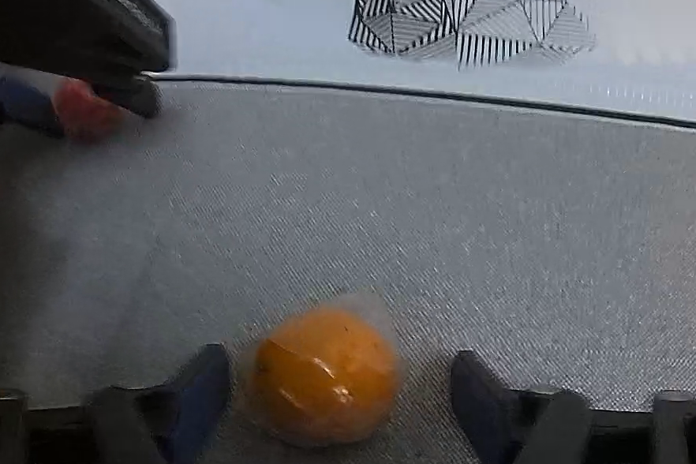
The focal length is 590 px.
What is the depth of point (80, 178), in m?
0.247
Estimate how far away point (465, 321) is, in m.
0.188
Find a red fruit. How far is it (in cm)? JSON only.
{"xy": [84, 110], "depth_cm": 24.9}
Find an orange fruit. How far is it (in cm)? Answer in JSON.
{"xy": [323, 376], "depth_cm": 14.9}
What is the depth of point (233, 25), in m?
0.303
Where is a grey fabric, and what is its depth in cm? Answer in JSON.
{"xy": [582, 262], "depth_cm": 19.7}
